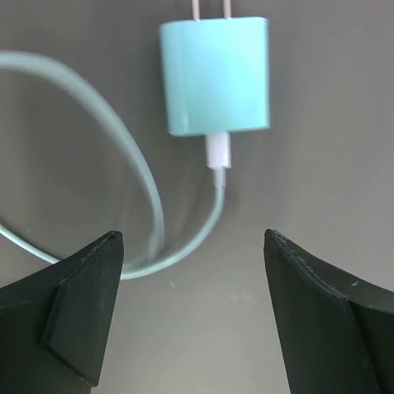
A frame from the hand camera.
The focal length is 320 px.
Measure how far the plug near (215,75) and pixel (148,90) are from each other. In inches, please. 1.5 inches
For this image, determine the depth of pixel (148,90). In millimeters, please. 146 millimeters or so.
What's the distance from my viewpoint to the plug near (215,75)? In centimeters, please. Around 12.3 centimeters.
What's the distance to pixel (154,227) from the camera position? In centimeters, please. Maybe 16.6 centimeters.
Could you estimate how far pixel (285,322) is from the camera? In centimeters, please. Roughly 11.4 centimeters.
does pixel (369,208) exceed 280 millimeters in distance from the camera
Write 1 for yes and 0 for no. 0
